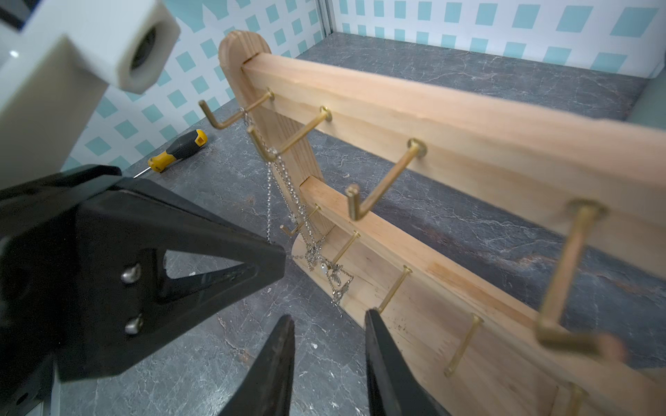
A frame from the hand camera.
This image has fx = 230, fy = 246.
Quick one: lateral offset from the jaws to the pendant @ [335, 277] (inches)? 0.2 in right
From this vantage point, how far off is the pendant @ [335, 277] (inches)? 8.6 in
